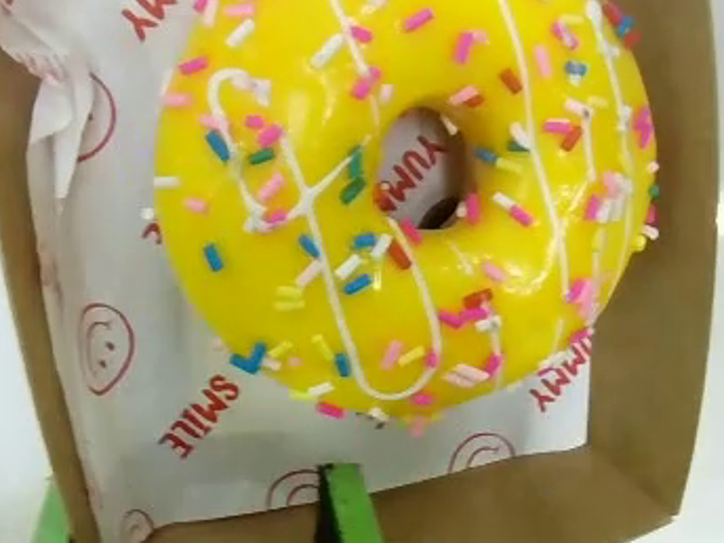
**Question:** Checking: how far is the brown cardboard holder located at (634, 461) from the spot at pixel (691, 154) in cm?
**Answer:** Close to 7.2 centimeters.

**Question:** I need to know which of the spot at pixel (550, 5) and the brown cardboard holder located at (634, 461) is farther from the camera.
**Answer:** the brown cardboard holder located at (634, 461)

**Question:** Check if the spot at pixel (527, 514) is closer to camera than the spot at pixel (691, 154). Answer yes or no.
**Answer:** No.

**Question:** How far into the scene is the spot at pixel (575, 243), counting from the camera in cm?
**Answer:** Close to 12.5 centimeters.

